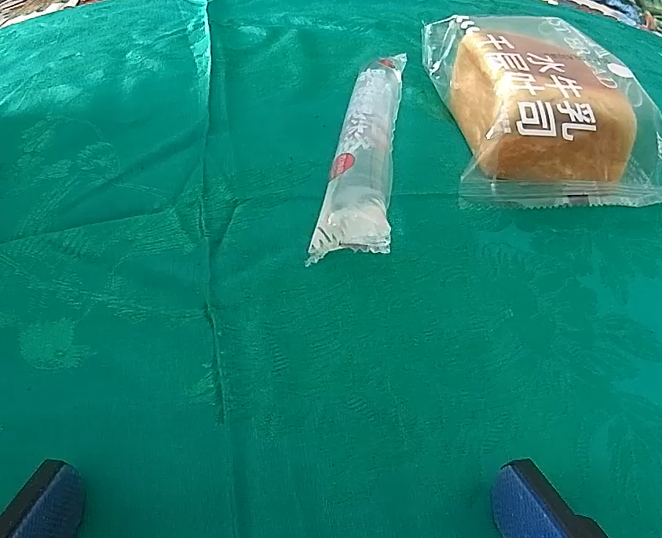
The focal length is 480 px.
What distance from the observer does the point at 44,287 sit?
13.8cm

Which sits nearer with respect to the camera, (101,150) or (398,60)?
(101,150)

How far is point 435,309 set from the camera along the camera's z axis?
14.2 cm

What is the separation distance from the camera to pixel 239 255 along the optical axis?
15.1 cm

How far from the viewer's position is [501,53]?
0.176 metres

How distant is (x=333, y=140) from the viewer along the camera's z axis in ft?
0.653

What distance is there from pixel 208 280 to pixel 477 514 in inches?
3.96

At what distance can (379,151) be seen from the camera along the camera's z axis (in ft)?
0.564

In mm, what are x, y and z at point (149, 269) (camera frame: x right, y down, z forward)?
(-57, -1, 146)

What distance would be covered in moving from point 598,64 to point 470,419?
16.3cm

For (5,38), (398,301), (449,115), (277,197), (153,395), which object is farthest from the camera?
(5,38)

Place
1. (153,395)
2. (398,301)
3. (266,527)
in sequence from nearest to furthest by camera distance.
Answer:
(266,527) → (153,395) → (398,301)

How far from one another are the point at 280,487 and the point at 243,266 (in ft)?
0.230

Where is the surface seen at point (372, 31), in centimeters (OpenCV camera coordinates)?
(3.0, -15.8, 29.4)

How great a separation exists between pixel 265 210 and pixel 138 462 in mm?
95

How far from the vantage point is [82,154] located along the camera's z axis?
0.618 feet

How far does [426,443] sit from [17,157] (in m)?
0.209

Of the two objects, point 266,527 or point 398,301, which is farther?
point 398,301

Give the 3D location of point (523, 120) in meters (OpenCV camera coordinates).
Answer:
(0.069, -0.054, 0.157)

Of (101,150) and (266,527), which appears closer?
(266,527)

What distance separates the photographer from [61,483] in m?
0.086

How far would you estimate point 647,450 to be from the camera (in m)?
0.113

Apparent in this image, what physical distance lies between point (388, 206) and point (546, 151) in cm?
6.3
